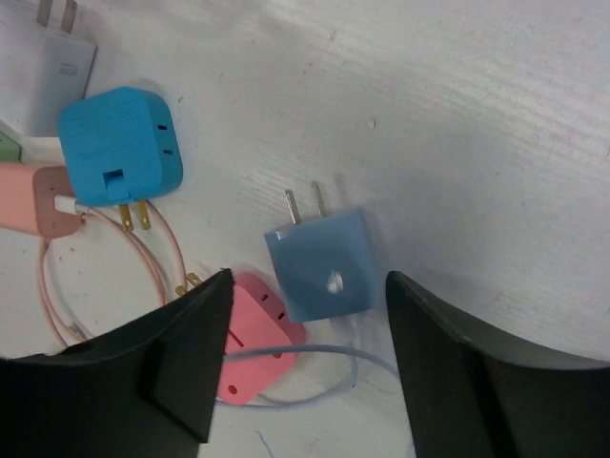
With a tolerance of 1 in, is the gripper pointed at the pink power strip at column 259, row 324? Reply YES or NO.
NO

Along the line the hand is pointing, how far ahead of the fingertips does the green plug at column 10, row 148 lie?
~11.1 cm

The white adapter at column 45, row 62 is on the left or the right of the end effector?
left

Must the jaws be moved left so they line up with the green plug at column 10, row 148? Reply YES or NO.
YES

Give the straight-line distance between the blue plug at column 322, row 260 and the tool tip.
~1.3 cm

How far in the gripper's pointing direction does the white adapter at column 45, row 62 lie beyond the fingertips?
~10.0 cm

